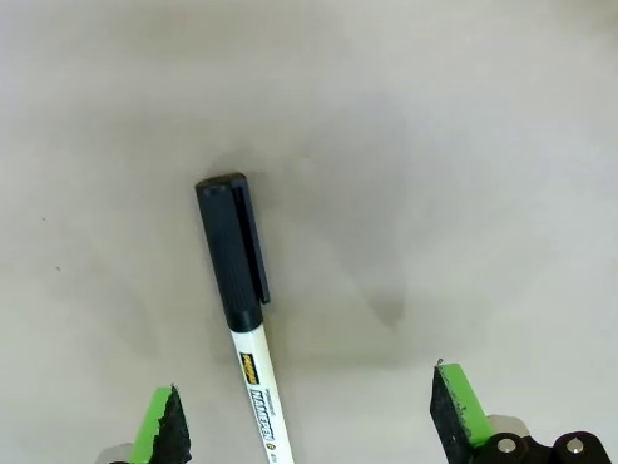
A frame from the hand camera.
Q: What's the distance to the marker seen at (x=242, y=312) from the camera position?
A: approx. 14.2 centimeters
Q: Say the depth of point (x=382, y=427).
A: approx. 18.1 centimeters
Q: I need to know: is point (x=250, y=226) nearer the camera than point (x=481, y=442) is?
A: no
